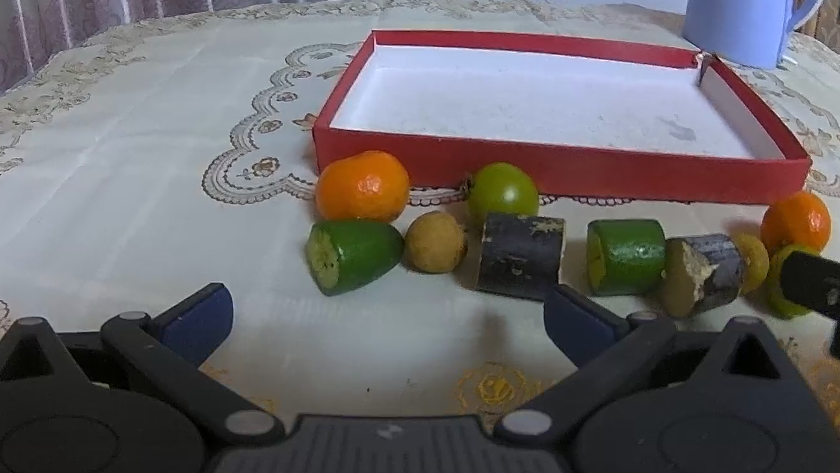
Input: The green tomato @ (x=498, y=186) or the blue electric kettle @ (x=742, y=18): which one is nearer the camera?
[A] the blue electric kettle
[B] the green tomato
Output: [B]
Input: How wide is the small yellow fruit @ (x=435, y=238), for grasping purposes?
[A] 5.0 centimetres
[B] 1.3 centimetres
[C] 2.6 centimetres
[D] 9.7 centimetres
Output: [C]
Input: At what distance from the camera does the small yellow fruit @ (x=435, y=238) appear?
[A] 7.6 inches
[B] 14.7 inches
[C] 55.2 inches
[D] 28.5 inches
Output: [A]
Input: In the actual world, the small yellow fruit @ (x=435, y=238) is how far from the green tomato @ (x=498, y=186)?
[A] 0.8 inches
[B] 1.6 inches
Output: [B]
